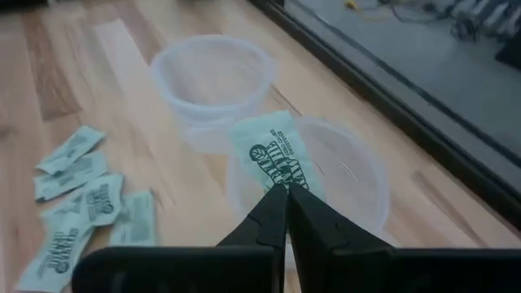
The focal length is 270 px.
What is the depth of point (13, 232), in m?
0.224
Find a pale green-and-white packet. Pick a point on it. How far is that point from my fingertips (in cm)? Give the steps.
Where the fingertips would meet: at (287, 193), depth ≈ 10.9 cm
Pale green-and-white packet: at (87, 137), depth ≈ 28.7 cm
Forward = object depth − fingertip depth = 28.7 − 10.9 = 17.8 cm
Right of the fingertips ≈ -19.9 cm
Down from the fingertips ≈ -3.0 cm
Straight-line distance = √(forward² + right² + down²) = √(17.8² + (-19.9)² + (-3.0)²) = 26.9 cm
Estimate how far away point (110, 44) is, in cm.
39.6
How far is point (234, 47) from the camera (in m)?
0.267
